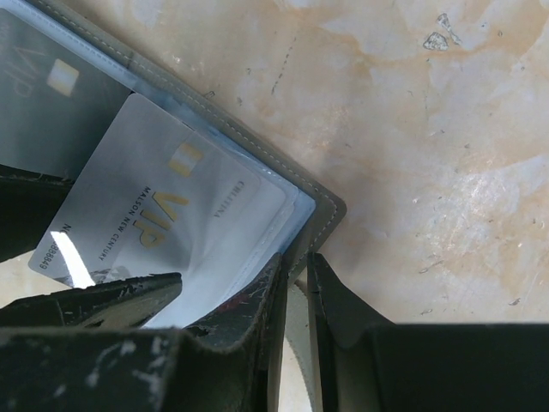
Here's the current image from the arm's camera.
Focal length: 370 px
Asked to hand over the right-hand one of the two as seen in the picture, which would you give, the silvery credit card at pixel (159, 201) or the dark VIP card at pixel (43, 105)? the silvery credit card
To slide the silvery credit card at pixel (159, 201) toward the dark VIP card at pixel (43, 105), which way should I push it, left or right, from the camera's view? left
